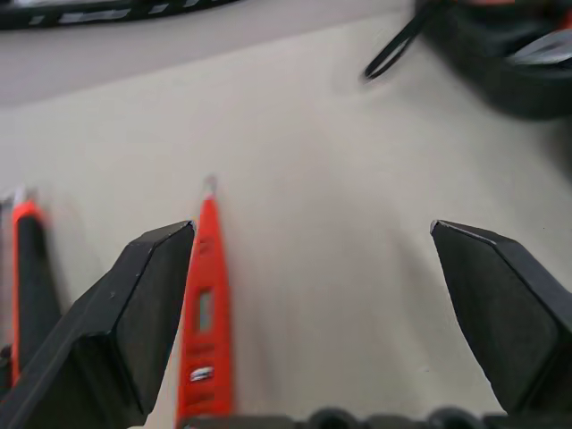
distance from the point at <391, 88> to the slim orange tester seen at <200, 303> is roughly 161 millimetres
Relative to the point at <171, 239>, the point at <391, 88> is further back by 124 millimetres.
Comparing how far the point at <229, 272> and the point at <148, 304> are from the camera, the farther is the point at <229, 272>.
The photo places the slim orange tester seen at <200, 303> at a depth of 140 millimetres.
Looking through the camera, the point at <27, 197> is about 191 millimetres away.
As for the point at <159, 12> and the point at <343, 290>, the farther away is the point at <159, 12>.
